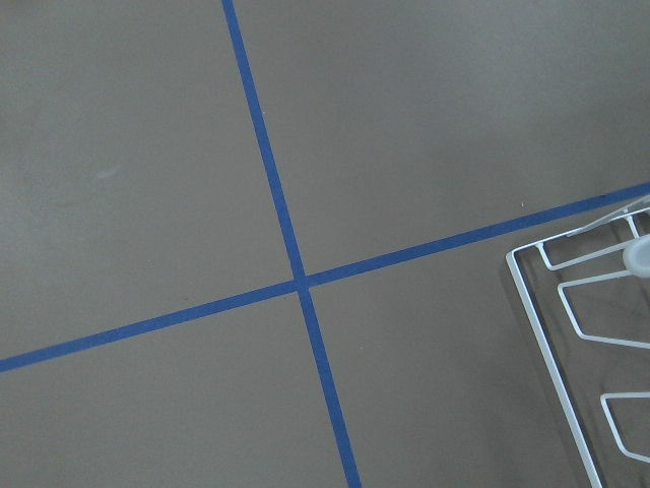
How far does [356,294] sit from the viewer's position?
0.395 metres

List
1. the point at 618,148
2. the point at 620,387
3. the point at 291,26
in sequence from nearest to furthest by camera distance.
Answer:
the point at 620,387
the point at 618,148
the point at 291,26

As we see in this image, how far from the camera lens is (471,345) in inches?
15.08

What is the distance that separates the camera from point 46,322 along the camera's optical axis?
0.401 metres

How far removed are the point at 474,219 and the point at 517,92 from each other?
0.415ft

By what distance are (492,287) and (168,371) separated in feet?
0.909

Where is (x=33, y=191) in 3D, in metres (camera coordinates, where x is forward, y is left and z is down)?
(0.425, 0.264, -0.049)

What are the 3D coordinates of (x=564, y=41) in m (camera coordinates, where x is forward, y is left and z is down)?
(0.434, -0.221, -0.189)

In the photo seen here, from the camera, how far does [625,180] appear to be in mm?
406

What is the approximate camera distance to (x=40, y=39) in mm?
456

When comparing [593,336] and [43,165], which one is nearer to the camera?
[593,336]

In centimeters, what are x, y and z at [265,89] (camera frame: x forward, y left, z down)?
(43.6, 5.5, -14.4)

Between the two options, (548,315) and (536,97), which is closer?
(548,315)

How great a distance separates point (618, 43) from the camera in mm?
431

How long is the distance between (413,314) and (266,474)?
172mm

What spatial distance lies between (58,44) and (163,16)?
0.105 m

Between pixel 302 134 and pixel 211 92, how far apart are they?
3.75 inches

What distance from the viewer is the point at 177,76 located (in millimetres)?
442

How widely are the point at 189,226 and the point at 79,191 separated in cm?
10.7

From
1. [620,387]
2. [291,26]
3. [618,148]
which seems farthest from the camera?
[291,26]

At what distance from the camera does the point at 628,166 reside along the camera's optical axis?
0.408 m

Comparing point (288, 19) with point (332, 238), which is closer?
point (332, 238)

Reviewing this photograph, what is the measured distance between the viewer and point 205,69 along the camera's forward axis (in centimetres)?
44.2
